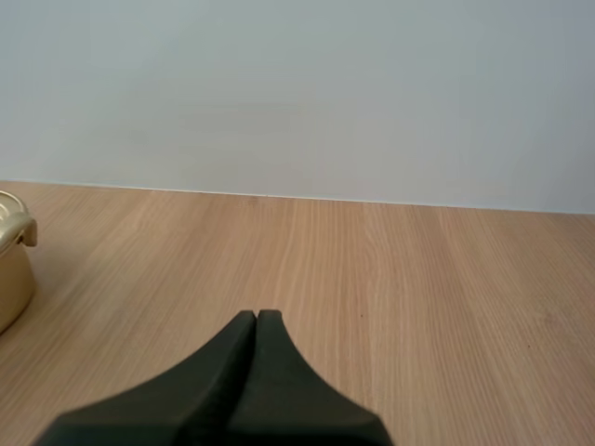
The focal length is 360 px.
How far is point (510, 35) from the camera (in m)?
0.319
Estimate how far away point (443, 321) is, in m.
0.284
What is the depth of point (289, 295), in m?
0.307
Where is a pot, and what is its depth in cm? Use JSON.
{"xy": [10, 266], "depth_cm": 25.2}
